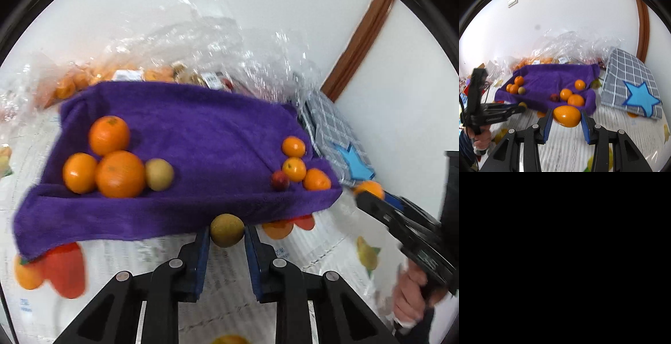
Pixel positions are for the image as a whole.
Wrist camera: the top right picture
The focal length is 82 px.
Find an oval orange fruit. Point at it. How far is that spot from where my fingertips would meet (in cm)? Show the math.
Where the fingertips would meet: at (567, 112), depth ≈ 12.9 cm
Oval orange fruit: at (567, 116), depth ≈ 10.1 cm
Ahead = object depth − fingertip depth = 10.1 − 12.9 = -2.8 cm
Right of the fingertips ≈ 0.0 cm
Down from the fingertips ≈ -0.2 cm
Distance = √(ahead² + right² + down²) = √((-2.8)² + 0.0² + (-0.2)²) = 2.8 cm
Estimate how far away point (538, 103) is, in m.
0.191
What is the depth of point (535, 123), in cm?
18.4
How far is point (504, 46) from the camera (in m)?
0.454
